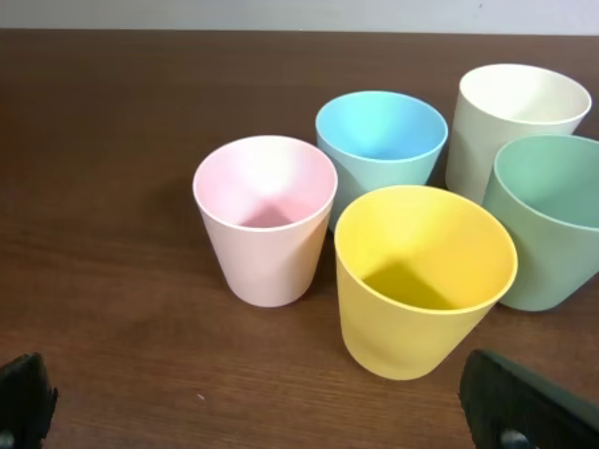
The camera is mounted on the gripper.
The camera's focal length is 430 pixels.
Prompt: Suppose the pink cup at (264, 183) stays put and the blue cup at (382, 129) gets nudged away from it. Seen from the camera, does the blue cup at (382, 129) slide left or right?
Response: Right

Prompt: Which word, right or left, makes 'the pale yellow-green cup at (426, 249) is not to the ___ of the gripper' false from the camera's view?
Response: Right

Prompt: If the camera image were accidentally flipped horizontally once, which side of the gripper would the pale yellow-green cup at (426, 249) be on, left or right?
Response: Left

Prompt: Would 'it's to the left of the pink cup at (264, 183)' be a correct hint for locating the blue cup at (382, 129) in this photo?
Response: No

